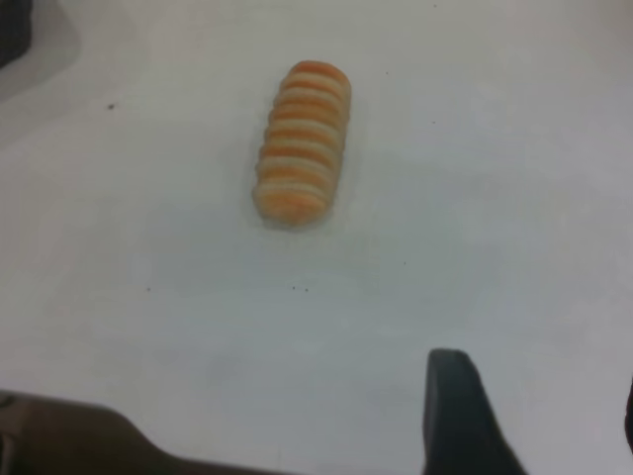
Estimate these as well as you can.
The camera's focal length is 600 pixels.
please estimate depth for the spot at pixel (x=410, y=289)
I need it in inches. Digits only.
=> 17.8
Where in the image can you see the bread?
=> (x=302, y=142)
